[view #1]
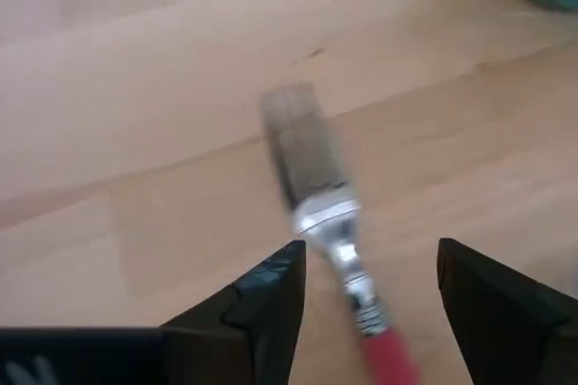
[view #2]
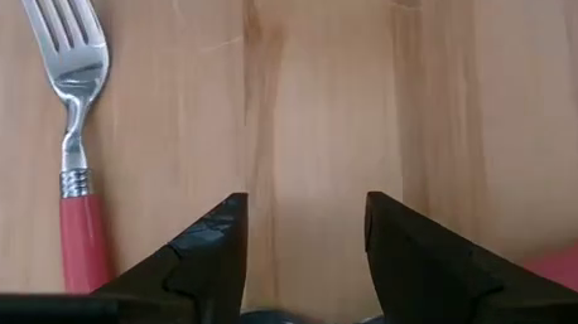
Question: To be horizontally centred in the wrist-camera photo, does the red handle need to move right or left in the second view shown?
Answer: right

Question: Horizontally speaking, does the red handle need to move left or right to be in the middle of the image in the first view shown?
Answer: left

